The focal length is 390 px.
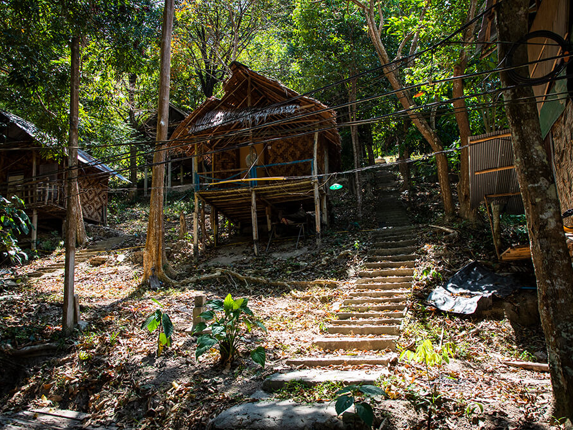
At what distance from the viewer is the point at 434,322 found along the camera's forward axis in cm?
768

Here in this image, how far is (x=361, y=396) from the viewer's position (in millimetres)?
4639

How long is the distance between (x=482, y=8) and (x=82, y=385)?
14.2m

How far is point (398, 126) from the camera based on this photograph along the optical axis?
21512 mm

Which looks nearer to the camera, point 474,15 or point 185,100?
point 474,15

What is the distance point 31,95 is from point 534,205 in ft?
37.4

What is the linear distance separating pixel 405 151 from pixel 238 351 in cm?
1795

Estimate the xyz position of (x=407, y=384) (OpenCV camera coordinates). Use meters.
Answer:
(1.54, 2.16, 4.96)

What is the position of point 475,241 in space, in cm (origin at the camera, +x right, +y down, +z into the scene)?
(511, 71, 1049)

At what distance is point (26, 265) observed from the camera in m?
15.2

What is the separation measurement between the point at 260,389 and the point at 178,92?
74.8 feet

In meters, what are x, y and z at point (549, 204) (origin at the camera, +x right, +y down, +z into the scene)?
(2.69, -0.11, 3.96)

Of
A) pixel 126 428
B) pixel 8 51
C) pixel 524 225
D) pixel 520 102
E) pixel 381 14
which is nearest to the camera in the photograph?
pixel 520 102

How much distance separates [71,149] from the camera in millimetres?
8244

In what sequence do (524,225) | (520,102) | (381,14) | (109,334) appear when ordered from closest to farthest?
(520,102), (109,334), (524,225), (381,14)

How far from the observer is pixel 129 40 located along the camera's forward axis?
34.7 feet

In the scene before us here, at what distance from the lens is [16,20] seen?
985 cm

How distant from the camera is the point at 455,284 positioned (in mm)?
8515

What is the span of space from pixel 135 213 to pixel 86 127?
37.0 feet

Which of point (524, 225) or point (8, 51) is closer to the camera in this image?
point (8, 51)

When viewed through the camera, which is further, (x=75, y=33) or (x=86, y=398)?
(x=75, y=33)

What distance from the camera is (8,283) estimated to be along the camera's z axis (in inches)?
446

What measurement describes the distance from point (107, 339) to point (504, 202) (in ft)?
31.6
